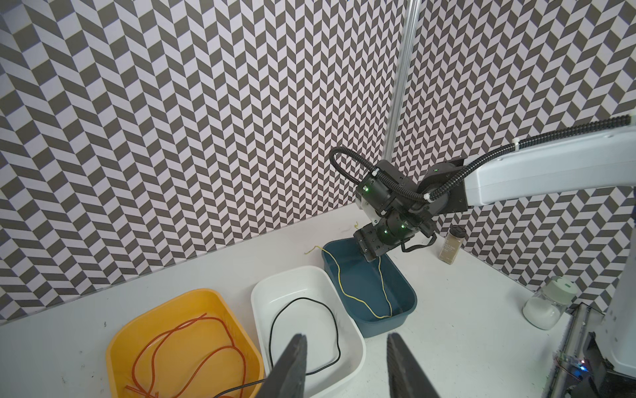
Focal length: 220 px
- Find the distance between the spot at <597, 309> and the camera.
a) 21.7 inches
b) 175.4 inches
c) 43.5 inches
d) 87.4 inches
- a
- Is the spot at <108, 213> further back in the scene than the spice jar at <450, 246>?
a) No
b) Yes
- a
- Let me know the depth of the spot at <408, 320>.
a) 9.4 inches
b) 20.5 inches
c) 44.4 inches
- b
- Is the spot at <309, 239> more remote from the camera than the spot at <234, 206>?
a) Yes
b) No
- a
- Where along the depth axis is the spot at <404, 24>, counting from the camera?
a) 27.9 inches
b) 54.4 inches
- a
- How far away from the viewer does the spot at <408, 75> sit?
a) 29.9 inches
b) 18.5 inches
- a
